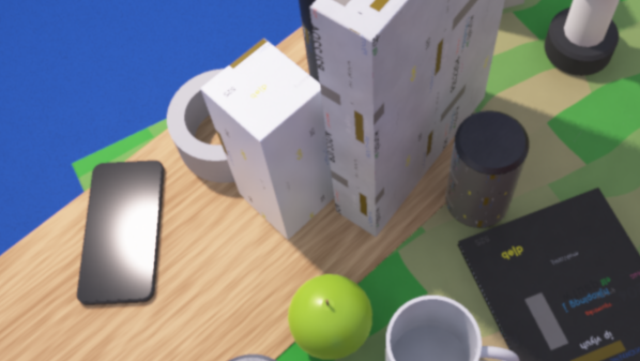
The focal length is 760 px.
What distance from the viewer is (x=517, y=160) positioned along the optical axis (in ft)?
2.152

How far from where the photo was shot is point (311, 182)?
0.721 meters

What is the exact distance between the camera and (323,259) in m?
0.757

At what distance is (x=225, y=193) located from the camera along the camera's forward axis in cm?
80.0

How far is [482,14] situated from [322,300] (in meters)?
0.285

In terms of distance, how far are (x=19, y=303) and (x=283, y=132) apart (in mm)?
343

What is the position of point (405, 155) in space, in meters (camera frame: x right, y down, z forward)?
(0.078, -0.023, 0.692)

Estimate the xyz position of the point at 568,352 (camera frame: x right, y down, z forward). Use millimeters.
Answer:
(230, 159, 688)

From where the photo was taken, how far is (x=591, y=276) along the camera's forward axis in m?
0.720

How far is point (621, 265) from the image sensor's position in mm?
723

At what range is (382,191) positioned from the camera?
2.273ft

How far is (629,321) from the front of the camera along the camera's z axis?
69.7cm

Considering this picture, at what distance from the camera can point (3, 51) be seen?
5.870 ft

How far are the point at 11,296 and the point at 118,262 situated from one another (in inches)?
4.35

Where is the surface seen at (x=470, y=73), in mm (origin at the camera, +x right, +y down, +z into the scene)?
(145, -103, 728)
